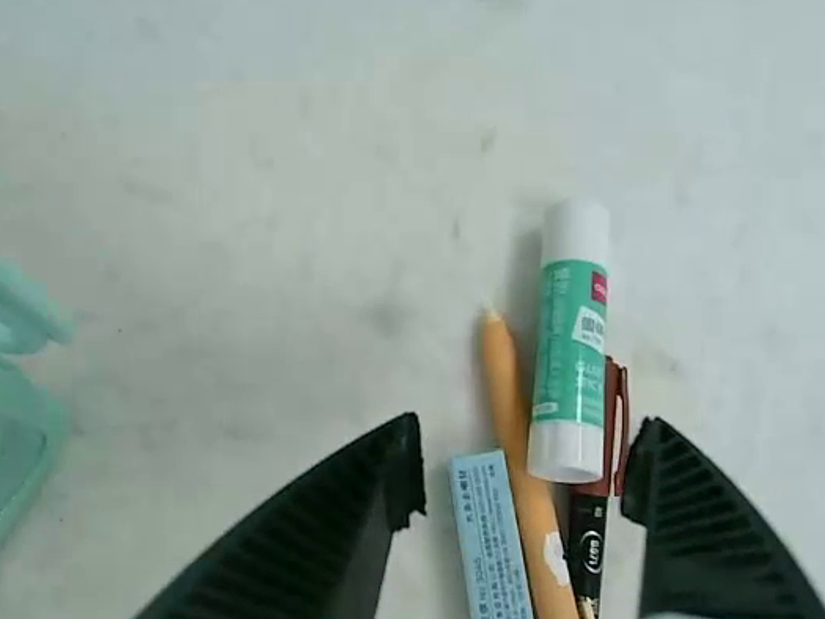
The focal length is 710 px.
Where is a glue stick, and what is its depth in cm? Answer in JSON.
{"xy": [566, 426], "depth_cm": 20.4}
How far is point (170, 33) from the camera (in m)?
0.259
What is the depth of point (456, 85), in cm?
25.8
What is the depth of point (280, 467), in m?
0.219
